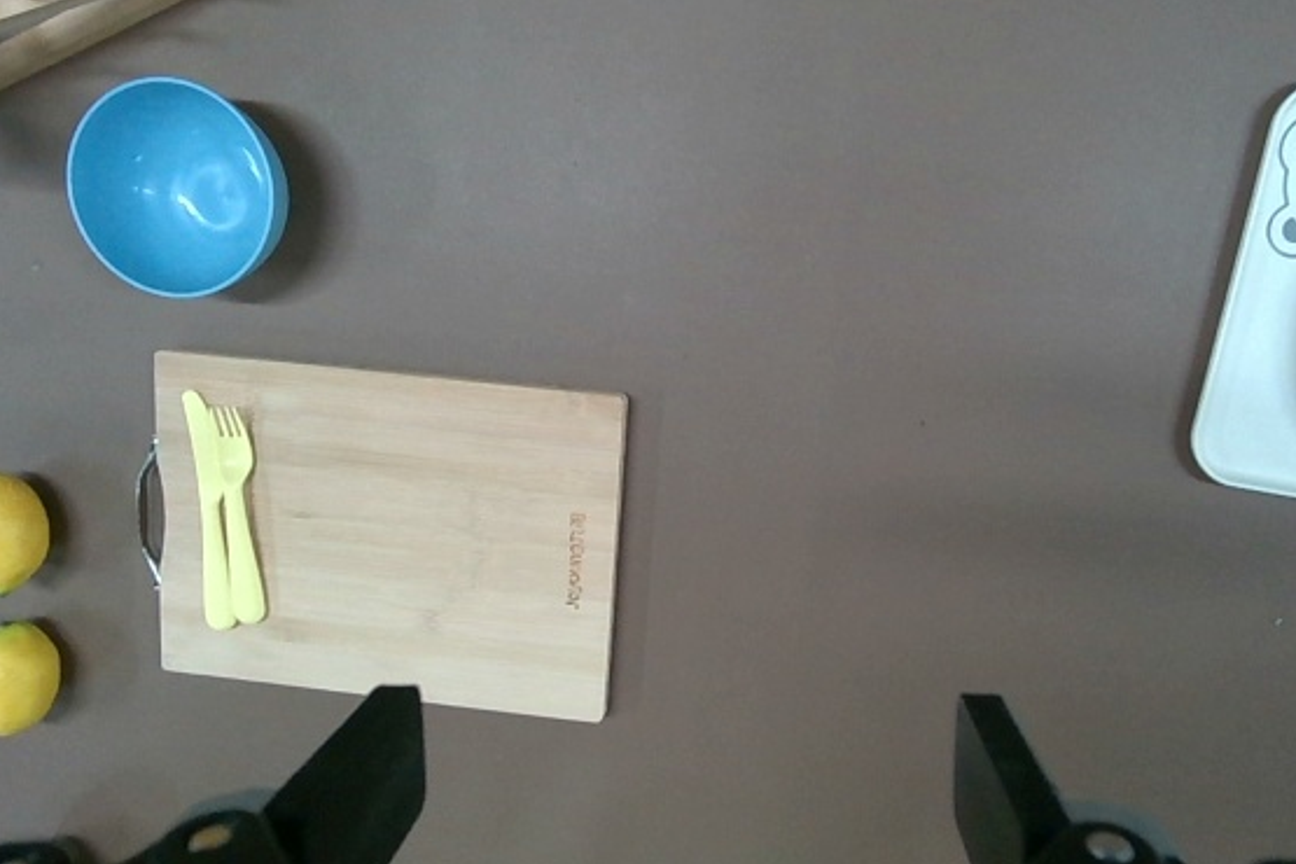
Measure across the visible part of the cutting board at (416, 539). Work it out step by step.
Real span ≈ 32.6 cm
Endpoints: (163, 515), (614, 559)
Apparent span = √((614 - 163)² + (559 - 515)²) = 453 px
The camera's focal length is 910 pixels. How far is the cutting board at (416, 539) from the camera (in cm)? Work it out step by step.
Depth = focal length · real span / apparent span = 910 · 32.6 / 453 = 65.5 cm
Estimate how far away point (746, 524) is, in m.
0.633
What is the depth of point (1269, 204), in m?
0.582
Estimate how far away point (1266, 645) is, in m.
0.631
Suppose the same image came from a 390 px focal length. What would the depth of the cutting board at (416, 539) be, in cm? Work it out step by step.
Depth = focal length · real span / apparent span = 390 · 32.6 / 453 = 28.1 cm
